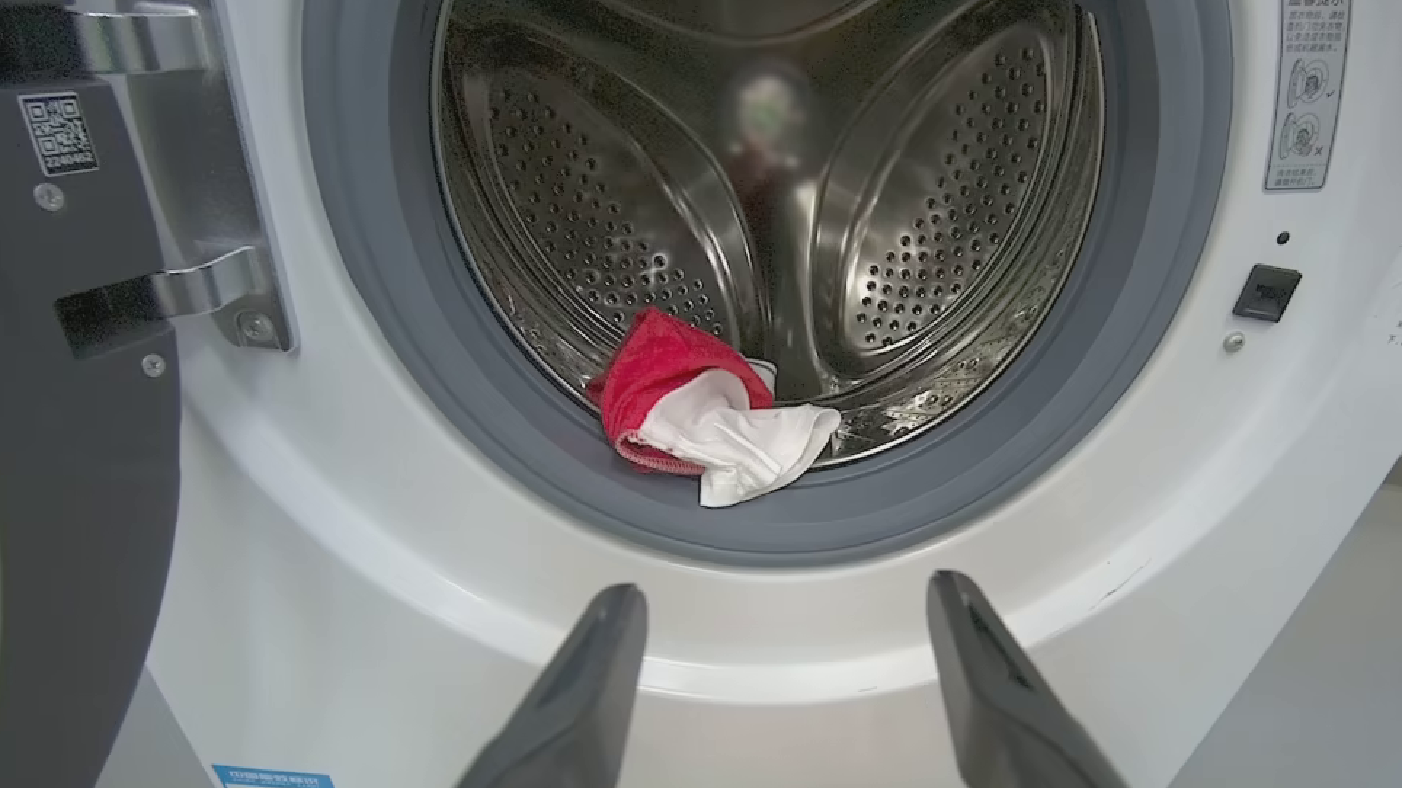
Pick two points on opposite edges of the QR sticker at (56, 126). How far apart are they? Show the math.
Physical span ≈ 2.0 cm
Edge pixels: (46, 94), (72, 174)
Span in pixels = √((72 − 46)² + (174 − 94)²) = 84 px
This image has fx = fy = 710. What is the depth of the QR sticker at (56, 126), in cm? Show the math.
Distance from the camera = focal length × physical span / span in pixels = 710 × 2.0 / 84 = 16.9 cm
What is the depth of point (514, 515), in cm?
31.3
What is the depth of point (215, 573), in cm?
30.0
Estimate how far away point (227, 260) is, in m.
0.230
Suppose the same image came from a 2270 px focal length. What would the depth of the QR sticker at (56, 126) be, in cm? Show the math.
Distance from the camera = focal length × physical span / span in pixels = 2270 × 2.0 / 84 = 54.0 cm
